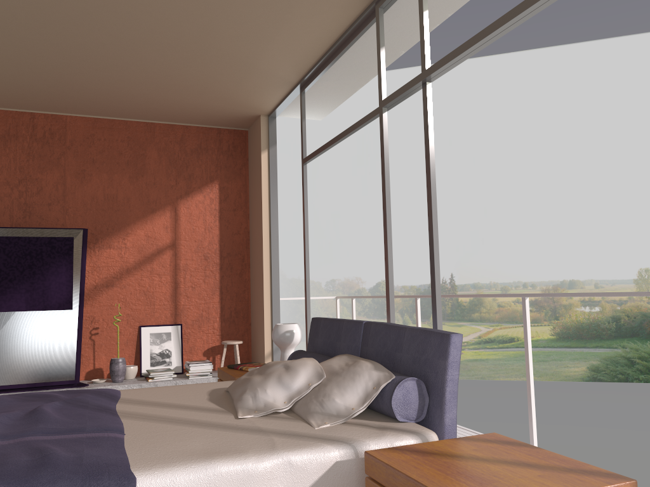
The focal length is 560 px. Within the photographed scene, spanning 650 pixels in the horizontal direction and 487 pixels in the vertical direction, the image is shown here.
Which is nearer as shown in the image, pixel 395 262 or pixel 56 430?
pixel 56 430

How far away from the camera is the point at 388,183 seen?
380cm

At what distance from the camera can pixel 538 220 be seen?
21328 millimetres

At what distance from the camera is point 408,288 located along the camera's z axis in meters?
22.6

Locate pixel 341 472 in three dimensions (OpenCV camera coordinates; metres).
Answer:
(0.06, 0.83, 2.03)

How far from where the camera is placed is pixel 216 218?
6664 millimetres

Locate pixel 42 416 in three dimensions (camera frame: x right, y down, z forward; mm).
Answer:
(-1231, 753, 2451)

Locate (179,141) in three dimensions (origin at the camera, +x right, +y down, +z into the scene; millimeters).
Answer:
(-1704, -1199, 6584)

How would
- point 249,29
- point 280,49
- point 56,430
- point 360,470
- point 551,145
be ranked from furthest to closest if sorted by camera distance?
1. point 551,145
2. point 280,49
3. point 249,29
4. point 56,430
5. point 360,470

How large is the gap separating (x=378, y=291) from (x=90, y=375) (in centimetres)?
1764

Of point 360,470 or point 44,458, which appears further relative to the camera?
point 360,470

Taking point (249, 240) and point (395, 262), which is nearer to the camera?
point (249, 240)

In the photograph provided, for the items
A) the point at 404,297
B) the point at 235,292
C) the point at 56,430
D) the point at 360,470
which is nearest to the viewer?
the point at 360,470

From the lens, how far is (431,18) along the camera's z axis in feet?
13.9

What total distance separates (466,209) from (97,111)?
1798 cm

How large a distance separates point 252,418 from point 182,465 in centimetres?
68

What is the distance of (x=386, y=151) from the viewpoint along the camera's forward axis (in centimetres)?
382

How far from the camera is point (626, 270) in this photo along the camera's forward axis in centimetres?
2030

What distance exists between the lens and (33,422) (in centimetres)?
238

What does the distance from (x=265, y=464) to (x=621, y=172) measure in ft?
72.0

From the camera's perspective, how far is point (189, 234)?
653 cm

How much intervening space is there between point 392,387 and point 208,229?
15.1ft

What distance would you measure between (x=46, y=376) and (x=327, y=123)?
65.9 feet
